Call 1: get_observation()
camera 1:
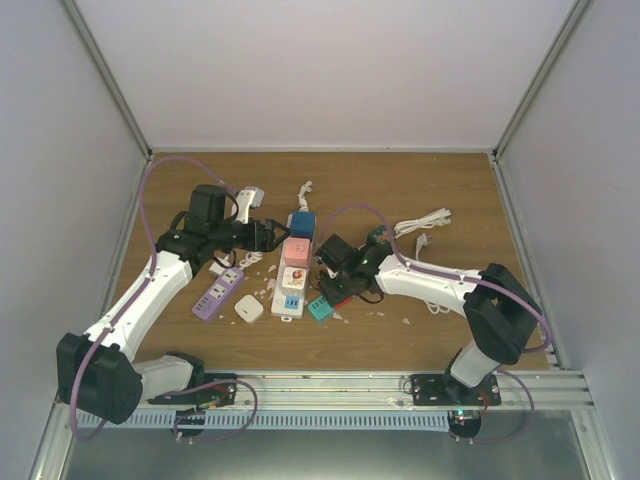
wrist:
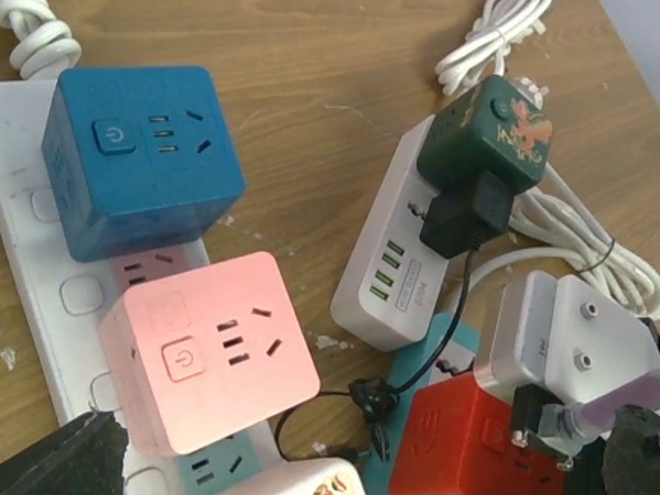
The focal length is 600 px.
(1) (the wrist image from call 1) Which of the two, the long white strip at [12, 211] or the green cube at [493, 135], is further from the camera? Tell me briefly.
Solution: The more distant is the green cube.
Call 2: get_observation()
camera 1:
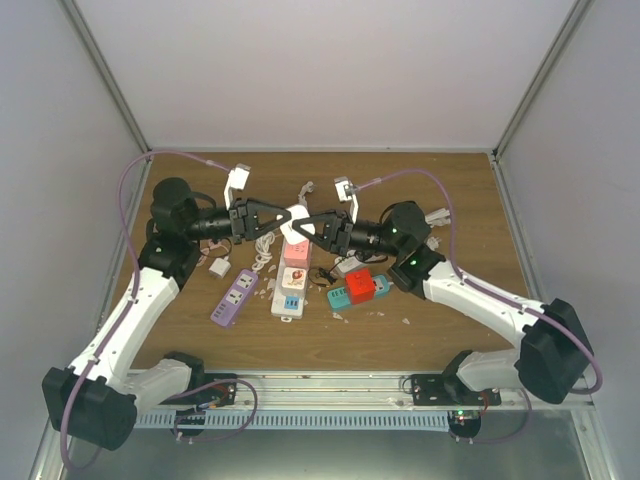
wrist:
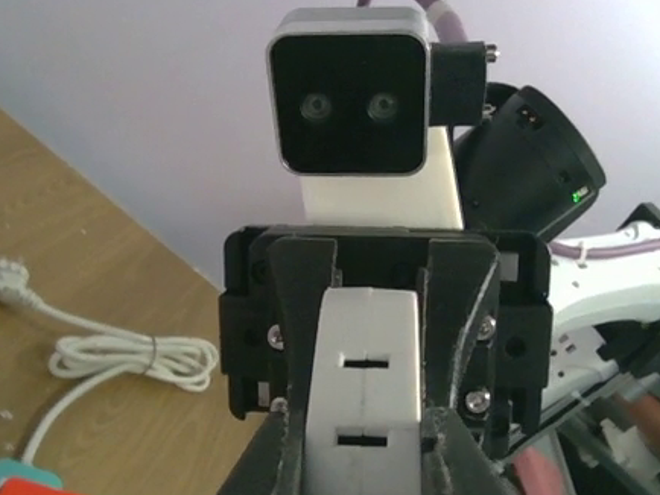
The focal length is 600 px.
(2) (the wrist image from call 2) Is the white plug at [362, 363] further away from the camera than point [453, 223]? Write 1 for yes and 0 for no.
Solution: 0
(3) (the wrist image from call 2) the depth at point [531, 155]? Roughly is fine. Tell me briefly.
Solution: Somewhere near 25 cm.
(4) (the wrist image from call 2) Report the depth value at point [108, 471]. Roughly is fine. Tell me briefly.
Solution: Roughly 50 cm.
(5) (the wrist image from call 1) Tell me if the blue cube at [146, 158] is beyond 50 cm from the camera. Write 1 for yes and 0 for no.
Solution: 0
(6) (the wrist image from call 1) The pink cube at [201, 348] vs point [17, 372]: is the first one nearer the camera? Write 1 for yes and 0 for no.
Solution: 1
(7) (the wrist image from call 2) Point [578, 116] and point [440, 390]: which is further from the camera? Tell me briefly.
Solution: Point [578, 116].
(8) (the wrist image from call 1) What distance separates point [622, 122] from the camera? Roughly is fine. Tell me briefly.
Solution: I'd estimate 59 cm.
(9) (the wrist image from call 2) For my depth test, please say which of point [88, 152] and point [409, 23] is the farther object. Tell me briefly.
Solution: Point [88, 152], by depth.
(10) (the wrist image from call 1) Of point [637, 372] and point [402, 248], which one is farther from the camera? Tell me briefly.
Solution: Point [402, 248], by depth.
